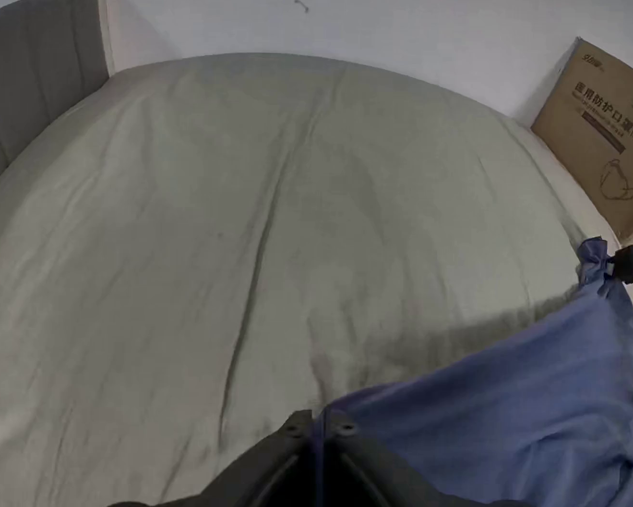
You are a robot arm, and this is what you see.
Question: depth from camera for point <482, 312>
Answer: 20.4 centimeters

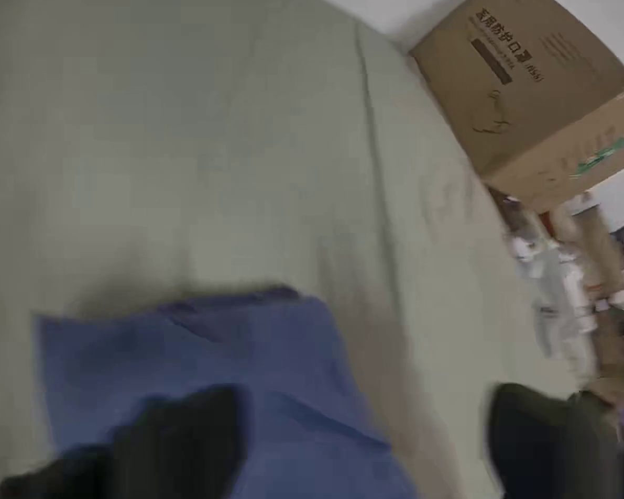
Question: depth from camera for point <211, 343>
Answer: 17.8 centimeters

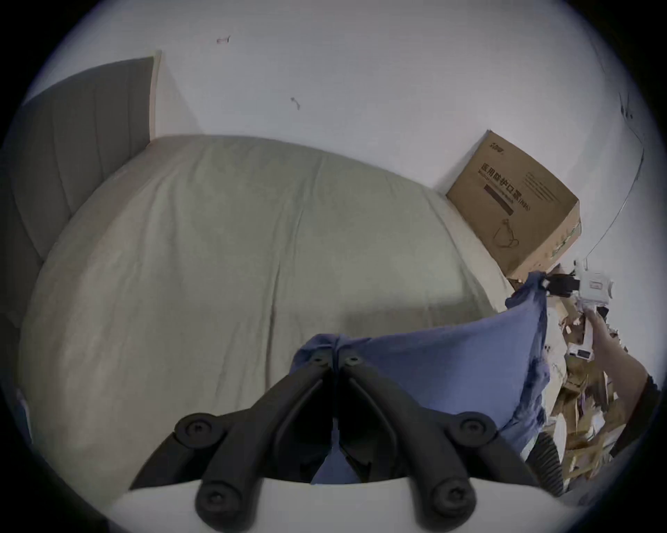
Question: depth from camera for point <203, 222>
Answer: 29.7 centimeters

